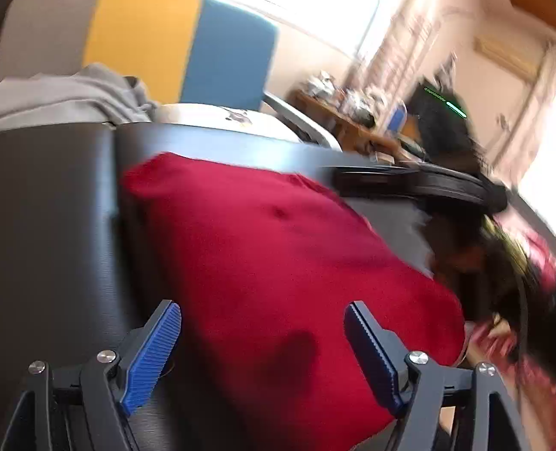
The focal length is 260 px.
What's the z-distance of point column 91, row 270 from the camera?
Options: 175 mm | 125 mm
175 mm
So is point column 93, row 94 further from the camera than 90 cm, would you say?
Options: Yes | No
No
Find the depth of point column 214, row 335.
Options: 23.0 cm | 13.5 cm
13.5 cm
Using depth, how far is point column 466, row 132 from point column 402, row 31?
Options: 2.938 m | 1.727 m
1.727 m
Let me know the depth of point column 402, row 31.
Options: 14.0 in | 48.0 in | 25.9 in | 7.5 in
48.0 in
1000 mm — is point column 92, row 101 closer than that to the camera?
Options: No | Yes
Yes
